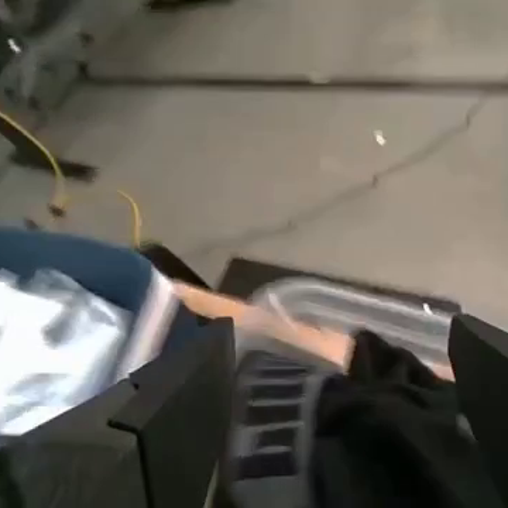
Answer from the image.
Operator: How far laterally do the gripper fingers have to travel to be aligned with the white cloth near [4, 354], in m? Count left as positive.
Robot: 0.211
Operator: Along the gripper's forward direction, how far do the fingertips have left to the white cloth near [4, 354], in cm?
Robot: 16.2
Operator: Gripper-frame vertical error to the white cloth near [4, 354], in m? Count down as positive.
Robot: 0.112
